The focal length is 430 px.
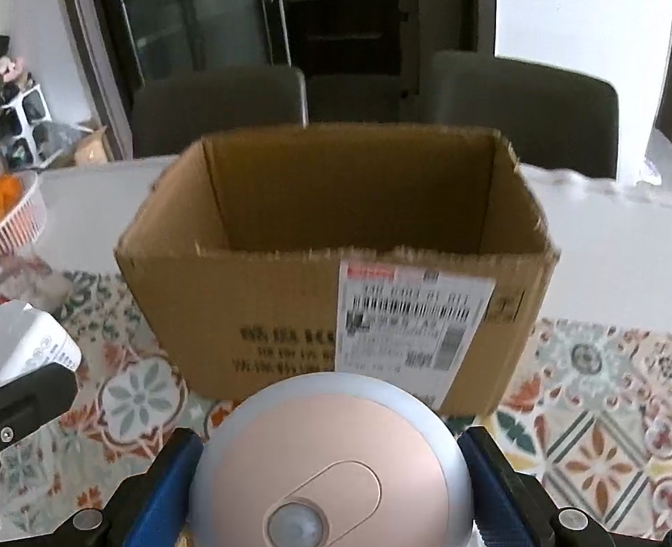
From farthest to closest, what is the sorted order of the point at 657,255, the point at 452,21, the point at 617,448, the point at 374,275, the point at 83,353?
the point at 452,21 > the point at 657,255 > the point at 83,353 > the point at 617,448 > the point at 374,275

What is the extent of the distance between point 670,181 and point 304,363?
110.92 inches

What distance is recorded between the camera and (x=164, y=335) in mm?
258

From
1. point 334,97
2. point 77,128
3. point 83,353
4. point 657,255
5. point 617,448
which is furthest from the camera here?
point 334,97

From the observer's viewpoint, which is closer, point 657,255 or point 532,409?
point 532,409

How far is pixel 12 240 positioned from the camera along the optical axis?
19.04 inches

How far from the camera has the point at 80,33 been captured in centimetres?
131.8

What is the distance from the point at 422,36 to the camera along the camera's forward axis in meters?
1.369

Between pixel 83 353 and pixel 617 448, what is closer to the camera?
pixel 617 448

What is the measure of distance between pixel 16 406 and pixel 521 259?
0.208 m

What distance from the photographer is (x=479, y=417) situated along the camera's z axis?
285mm

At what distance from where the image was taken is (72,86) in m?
1.500

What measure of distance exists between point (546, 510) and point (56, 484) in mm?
352

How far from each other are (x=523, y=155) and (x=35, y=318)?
2.482ft

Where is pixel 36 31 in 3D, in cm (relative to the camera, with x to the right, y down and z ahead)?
(-129.9, -112.6, 130.7)

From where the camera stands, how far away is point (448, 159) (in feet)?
1.000

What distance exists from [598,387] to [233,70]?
2.310 ft

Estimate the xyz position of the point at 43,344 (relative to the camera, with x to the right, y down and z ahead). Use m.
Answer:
(-0.101, 0.022, 0.120)

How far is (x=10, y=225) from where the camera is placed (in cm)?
47.2

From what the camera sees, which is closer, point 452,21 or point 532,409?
point 532,409

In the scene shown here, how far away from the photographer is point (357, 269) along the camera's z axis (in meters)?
0.198

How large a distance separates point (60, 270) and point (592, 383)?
60.7 centimetres

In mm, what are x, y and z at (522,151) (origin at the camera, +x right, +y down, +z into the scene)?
(332, -225, 691)
